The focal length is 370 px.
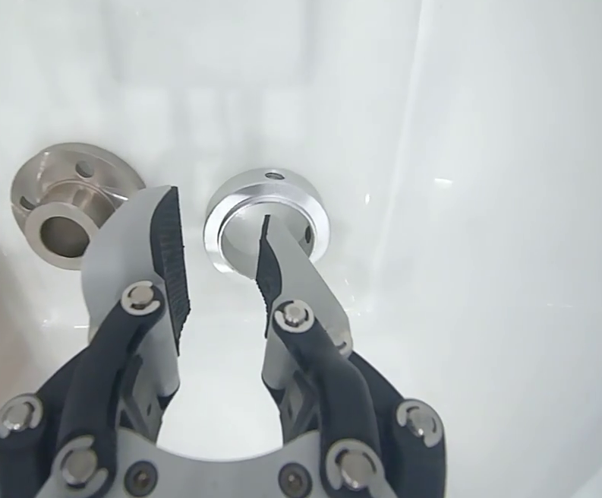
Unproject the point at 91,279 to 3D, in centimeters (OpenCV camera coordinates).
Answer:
(-5.4, 0.8, 8.7)

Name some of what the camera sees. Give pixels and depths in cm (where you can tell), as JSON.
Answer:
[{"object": "duller flanged bushing", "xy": [68, 203], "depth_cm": 11.1}, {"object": "silver collar ring", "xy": [234, 207]}]

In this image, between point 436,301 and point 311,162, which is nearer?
point 311,162

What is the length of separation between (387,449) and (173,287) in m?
0.065

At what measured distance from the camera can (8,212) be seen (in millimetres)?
128

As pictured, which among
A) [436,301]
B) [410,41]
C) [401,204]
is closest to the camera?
[410,41]

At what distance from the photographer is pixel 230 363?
0.656ft

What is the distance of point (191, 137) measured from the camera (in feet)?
0.415

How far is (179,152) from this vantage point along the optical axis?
0.423ft

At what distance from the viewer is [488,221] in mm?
171

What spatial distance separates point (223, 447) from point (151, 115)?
22.6 centimetres

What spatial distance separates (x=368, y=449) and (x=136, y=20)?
0.128m

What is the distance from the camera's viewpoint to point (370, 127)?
0.137 m

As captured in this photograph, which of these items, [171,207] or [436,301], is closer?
[171,207]

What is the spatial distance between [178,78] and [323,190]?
0.228ft

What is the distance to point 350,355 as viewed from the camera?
9.1cm

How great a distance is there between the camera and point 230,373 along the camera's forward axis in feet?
0.673

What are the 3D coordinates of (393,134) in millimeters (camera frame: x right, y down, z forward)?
(34, -42, 140)
